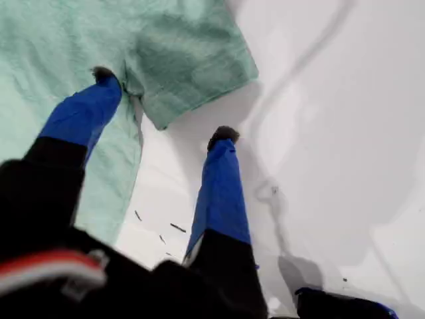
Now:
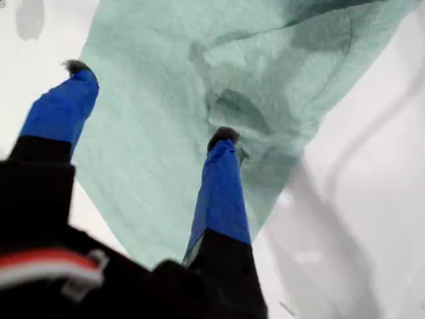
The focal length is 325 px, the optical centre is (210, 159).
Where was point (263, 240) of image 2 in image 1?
[135, 171]
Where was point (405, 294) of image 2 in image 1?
[272, 180]
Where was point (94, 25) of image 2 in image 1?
out of view
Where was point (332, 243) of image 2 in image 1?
[192, 152]
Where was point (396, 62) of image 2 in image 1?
out of view
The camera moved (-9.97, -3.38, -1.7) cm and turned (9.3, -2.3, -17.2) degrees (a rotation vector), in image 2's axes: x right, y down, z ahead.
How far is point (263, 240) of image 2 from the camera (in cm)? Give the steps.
Same point in image 1: (135, 171)
Lens distortion: small
With the camera's turn undone = (135, 171) rotated by (-9.3, 2.3, 17.2) degrees = (139, 202)
Parallax in x = 139 − 263 = -124 px
Pixels from centre = 139 − 210 = -71 px
Depth = (focal length × move right − pixels from centre × move ahead) / parallax = (325 × (-9.97) − (-71) × (-1.7)) / (-124) = (-3240.25 − 120.7) / (-124) = -3360.95 / (-124) = 27.1 cm
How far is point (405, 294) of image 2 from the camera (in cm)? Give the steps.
Same point in image 1: (272, 180)
Lens distortion: small
With the camera's turn undone = (272, 180) rotated by (-9.3, 2.3, 17.2) degrees = (270, 254)
Parallax in x = 270 − 405 = -135 px
Pixels from centre = 270 − 210 = 60 px
Depth = (focal length × move right − pixels from centre × move ahead) / parallax = (325 × (-9.97) − 60 × (-1.7)) / (-135) = (-3240.25 − (-102)) / (-135) = -3138.25 / (-135) = 23.2 cm
